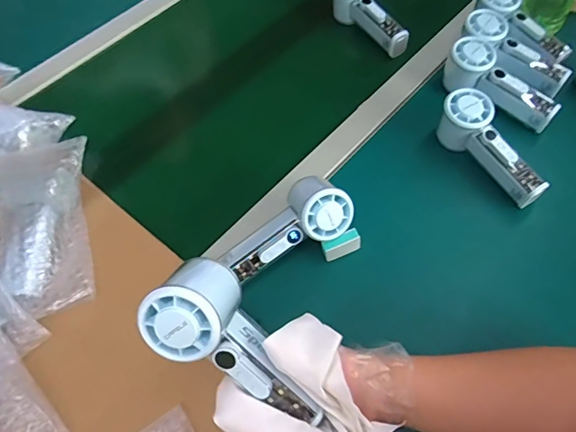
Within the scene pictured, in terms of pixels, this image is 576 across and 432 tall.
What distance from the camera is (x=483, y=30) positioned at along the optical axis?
1.811ft

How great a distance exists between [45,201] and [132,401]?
23.2cm

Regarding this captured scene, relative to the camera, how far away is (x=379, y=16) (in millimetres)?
627

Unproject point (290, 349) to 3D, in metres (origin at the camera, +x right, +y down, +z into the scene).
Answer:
(0.003, 0.096, 0.322)

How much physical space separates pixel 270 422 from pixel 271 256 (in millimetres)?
177

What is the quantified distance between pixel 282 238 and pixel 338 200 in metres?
0.070

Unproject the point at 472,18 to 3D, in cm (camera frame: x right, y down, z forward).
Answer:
(24.2, -25.9, 55.8)

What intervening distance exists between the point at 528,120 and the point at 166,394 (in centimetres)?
52.5

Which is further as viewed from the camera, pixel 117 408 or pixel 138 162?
pixel 138 162

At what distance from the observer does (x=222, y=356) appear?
0.324 meters

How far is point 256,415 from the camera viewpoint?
320 millimetres

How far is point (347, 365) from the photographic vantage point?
0.342 meters

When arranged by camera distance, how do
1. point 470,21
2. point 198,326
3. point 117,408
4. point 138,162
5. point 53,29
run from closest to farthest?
1. point 198,326
2. point 117,408
3. point 470,21
4. point 138,162
5. point 53,29

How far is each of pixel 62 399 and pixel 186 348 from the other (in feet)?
0.693

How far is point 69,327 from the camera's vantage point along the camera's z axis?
47.7cm

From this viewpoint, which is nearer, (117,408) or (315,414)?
(315,414)

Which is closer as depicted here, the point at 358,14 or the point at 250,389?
the point at 250,389

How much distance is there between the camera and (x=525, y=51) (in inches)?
21.58

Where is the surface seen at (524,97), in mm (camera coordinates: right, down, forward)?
(290, -146, 518)

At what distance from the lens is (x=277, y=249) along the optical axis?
1.512 feet

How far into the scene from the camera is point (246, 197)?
637 millimetres

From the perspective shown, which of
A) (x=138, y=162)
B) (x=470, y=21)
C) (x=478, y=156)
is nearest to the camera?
(x=478, y=156)

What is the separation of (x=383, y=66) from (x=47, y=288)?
1.647 ft
